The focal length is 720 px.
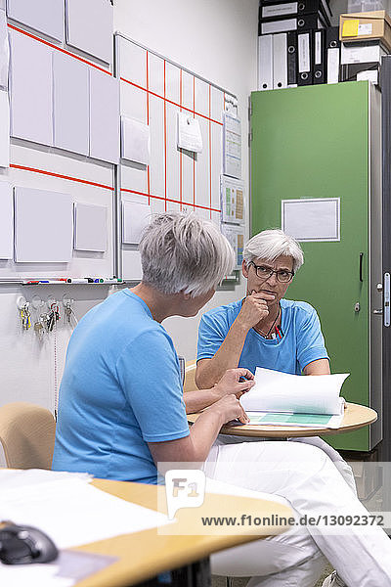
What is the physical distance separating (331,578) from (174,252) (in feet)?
3.77

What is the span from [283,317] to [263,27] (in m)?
2.57

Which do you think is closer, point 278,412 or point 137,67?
point 278,412

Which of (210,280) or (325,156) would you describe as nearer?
(210,280)

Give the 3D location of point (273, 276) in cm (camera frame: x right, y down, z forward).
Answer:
(27, -6, 249)

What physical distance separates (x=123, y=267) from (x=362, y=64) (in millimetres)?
2118

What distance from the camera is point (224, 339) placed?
2416 millimetres

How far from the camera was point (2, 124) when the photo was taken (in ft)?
7.43

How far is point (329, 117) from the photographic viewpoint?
4.20 meters

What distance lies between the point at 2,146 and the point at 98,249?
2.19 feet

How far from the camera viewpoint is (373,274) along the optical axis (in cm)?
425

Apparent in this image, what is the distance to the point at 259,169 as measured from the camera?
14.3ft

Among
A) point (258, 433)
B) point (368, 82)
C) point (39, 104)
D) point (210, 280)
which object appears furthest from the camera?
point (368, 82)

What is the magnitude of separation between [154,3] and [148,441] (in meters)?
2.51

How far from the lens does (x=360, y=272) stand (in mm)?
4137

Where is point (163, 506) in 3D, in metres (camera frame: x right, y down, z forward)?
(-0.05, 0.31, 1.06)

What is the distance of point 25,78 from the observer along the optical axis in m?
2.38

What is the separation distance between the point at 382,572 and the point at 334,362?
2643 mm

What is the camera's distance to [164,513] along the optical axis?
1026mm

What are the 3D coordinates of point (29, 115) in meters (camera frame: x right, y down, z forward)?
(-0.55, -0.59, 2.39)

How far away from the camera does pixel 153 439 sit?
1.40 meters

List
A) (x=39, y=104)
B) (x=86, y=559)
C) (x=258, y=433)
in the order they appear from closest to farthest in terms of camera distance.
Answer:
(x=86, y=559) < (x=258, y=433) < (x=39, y=104)

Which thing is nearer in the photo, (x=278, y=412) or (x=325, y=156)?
(x=278, y=412)
